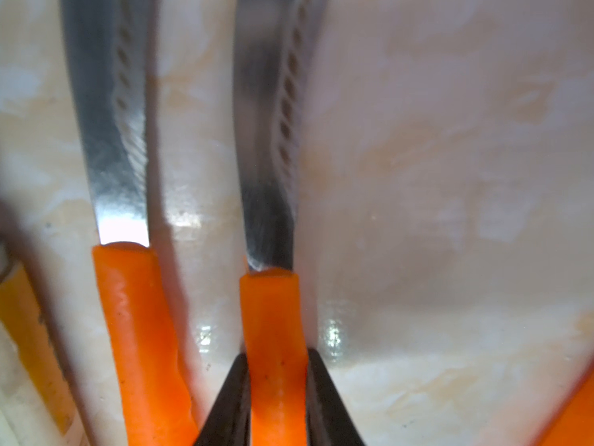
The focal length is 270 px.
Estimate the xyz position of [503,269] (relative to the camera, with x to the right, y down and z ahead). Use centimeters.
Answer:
(5.8, 1.2, 8.1)

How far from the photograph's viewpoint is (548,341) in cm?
9.6

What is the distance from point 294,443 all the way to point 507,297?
79 mm

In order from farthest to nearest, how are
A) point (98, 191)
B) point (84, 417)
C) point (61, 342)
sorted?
point (84, 417)
point (61, 342)
point (98, 191)

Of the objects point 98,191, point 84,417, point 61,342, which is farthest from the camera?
point 84,417

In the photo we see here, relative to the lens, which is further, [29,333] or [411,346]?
[411,346]

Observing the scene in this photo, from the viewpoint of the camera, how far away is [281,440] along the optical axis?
0.086 metres

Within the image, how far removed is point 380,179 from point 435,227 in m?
0.021

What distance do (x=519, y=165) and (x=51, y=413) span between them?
0.493 feet

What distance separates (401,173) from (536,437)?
0.446 feet

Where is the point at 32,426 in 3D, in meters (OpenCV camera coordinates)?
(-0.082, 0.059, 0.079)

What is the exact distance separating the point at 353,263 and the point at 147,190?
0.189 feet

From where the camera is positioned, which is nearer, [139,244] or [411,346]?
[139,244]

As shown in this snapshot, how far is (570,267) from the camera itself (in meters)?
0.081

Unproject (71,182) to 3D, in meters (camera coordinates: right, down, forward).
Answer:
(-0.056, -0.009, 0.062)

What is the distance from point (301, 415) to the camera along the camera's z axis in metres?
0.086

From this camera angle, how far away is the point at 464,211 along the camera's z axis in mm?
72

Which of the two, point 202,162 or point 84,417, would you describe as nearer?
point 202,162

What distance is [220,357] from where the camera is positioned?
94 millimetres

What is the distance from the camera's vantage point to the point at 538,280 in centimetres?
8.3

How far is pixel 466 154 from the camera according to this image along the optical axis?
0.212ft

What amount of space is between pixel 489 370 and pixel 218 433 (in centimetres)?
9.5

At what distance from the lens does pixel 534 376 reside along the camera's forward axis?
104 mm
